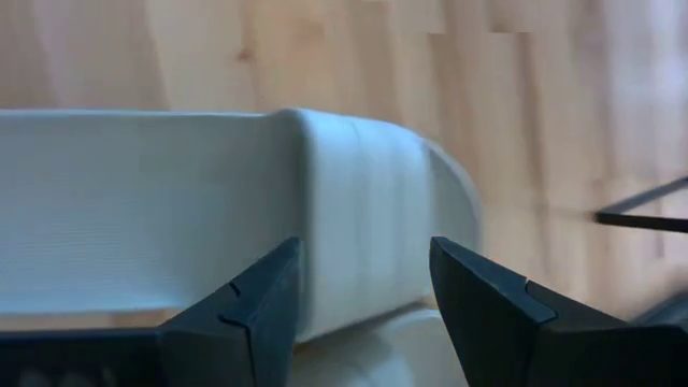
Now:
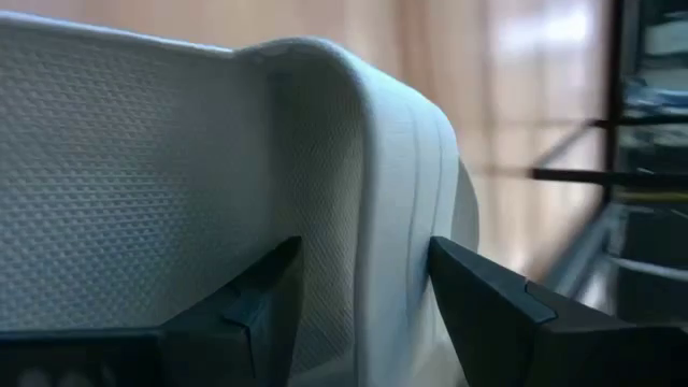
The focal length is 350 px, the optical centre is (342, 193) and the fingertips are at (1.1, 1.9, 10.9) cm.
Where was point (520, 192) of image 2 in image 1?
[583, 234]
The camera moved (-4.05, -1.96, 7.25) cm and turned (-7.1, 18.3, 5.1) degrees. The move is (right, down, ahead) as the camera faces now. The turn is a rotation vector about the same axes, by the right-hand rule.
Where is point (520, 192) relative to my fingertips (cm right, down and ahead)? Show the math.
Same point in image 1: (583, 234)
Lens distortion: small
Corrected for the turn = (583, 234) rotated by (7.1, -18.3, -5.1) degrees = (444, 174)
Shift in x = 444 - 520 = -76 px
Pixels from centre = 444 - 342 = 102 px
Depth = (focal length * move right - pixels from centre * move ahead) / shift = (350 * (-4.05) - 102 * 7.25) / (-76) = (-1417.5 - 739.5) / (-76) = -2157 / (-76) = 28.4 cm
Right of the camera ≈ 14.6 cm
Down from the camera ≈ 0.0 cm
From the fingertips = (right, down, depth) - fingertips = (14.6, 0.0, 28.4) - (1.1, 1.9, 10.9) = (13.5, -1.9, 17.5) cm
If I closed now, would that point be between the fingertips? no
